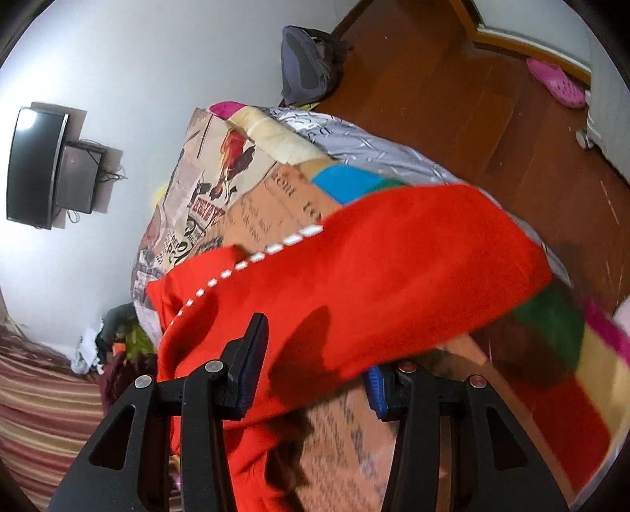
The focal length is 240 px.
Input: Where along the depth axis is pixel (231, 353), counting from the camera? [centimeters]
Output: 8.5 centimeters
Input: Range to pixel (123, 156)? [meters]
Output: 0.942 meters
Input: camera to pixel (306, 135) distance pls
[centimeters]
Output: 43.8 centimeters
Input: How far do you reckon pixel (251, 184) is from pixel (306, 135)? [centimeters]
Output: 16.6 centimeters
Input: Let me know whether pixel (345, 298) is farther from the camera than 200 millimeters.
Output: no
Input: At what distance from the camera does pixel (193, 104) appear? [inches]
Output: 39.0 inches
